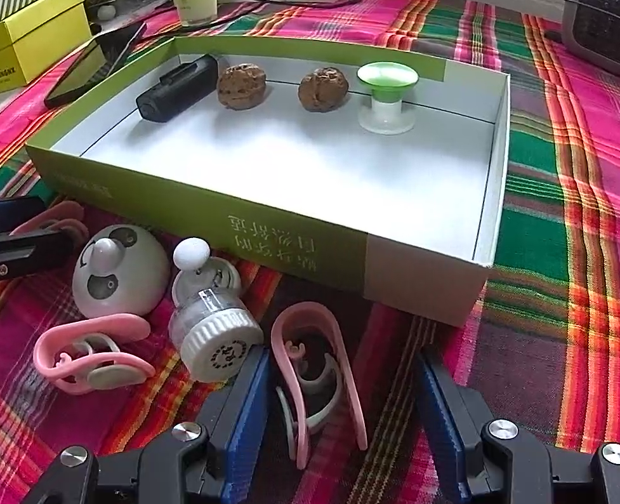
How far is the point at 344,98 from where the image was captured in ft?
0.709

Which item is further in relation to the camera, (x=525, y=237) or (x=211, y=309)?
(x=525, y=237)

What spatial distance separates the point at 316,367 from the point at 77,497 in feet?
0.273

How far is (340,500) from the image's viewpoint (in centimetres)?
9.8

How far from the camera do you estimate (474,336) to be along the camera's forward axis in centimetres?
12.8

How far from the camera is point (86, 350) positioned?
0.124 meters

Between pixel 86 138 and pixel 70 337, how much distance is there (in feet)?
0.503

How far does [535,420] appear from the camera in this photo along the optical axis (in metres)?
0.105

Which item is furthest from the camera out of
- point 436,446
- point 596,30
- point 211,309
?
point 596,30

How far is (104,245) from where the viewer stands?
0.135 metres

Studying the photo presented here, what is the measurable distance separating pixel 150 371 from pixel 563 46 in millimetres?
475

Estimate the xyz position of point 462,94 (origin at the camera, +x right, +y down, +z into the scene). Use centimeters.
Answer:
(8.8, -9.3, 20.3)

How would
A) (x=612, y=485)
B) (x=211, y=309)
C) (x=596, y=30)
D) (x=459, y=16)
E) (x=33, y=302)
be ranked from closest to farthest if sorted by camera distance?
(x=612, y=485) → (x=211, y=309) → (x=33, y=302) → (x=596, y=30) → (x=459, y=16)

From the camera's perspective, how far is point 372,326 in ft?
0.442

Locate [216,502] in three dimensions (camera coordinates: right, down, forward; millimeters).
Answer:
(-19, 48, 63)

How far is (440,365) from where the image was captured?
9.9 centimetres

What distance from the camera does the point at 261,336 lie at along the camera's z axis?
4.68 inches

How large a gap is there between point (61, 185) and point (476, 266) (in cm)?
21.6

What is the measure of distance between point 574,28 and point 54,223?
18.23 inches

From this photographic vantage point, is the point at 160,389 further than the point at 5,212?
No

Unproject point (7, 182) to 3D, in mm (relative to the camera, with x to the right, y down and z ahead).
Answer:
(-227, -52, 224)

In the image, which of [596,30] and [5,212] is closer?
[5,212]

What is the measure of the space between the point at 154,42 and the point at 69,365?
0.374 meters
